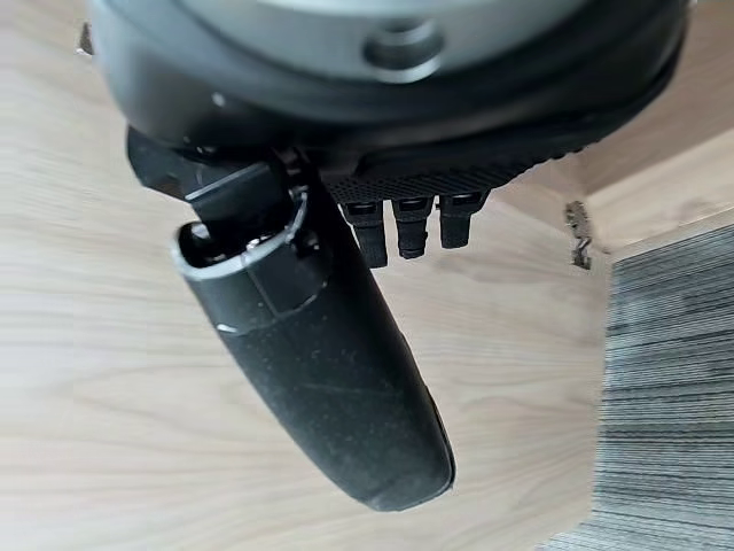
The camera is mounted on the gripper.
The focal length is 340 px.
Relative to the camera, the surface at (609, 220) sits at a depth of 55.0 centimeters.
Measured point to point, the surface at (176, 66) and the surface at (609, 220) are 65.6 centimeters apart.
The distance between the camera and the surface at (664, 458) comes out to 51.9 centimeters.
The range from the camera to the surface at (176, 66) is 4.4 centimeters.
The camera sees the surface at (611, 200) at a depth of 55.0 centimeters.
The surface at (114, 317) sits 19.6 centimeters from the camera.
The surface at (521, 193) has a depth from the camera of 41.0 centimeters.
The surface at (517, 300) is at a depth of 39.7 centimeters.
